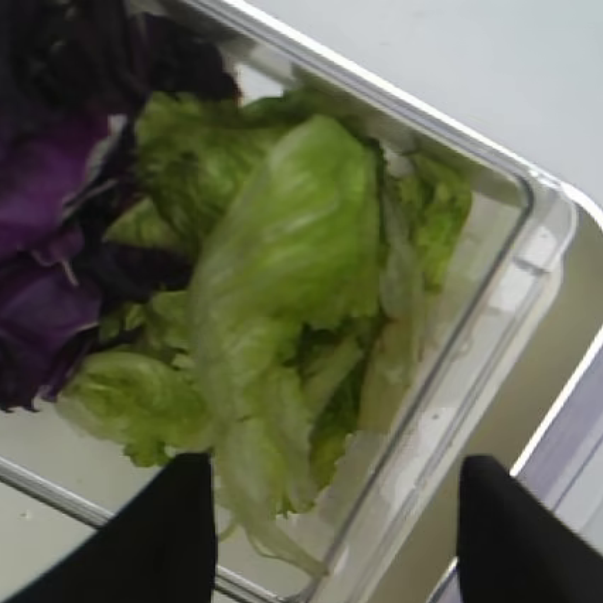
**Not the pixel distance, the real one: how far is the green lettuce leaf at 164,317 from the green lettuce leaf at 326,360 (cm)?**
5cm

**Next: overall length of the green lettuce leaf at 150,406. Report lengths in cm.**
5cm

